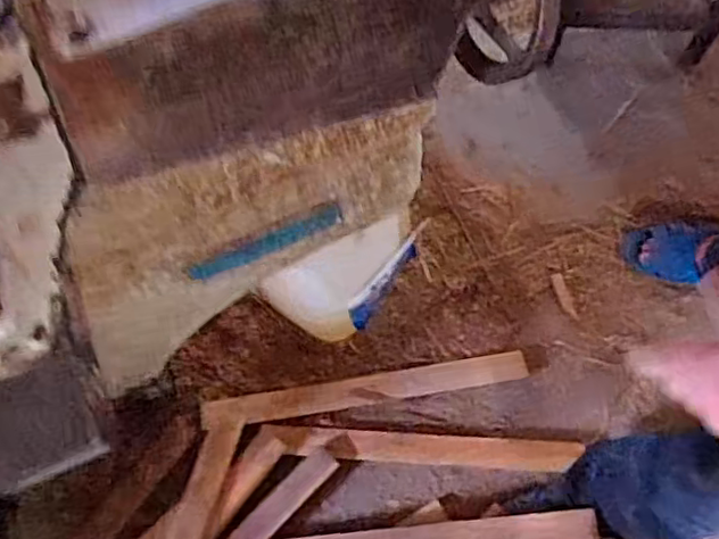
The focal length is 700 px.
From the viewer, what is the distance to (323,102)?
0.48 m

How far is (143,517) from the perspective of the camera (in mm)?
1040

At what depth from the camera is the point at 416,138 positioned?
0.60 m

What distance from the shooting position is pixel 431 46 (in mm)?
475

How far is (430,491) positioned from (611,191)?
0.60 m

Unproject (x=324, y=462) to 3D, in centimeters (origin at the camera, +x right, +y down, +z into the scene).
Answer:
(-5.2, 29.1, 105.5)

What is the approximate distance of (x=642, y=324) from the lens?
1108 mm

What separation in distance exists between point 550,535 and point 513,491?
9.8cm

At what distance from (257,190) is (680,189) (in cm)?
92.5

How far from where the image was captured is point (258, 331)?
3.764ft

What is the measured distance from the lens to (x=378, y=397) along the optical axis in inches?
43.12

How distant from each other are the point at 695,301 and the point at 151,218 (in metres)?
0.90

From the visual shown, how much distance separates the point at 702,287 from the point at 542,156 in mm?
346

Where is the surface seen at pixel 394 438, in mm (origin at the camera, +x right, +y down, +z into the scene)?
(53, 260, 1076)

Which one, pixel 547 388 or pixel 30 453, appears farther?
pixel 547 388

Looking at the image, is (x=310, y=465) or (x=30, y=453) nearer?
(x=30, y=453)

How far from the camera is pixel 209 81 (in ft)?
1.34

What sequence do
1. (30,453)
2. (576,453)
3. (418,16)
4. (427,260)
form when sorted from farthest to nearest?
1. (427,260)
2. (576,453)
3. (418,16)
4. (30,453)

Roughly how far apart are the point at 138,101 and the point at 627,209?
3.242 ft

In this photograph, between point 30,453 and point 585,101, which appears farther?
point 585,101

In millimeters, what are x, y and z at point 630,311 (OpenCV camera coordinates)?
(434, 66, 1119)

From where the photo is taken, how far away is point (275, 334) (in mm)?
1148

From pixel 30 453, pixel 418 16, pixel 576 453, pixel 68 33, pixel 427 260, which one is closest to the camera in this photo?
pixel 30 453
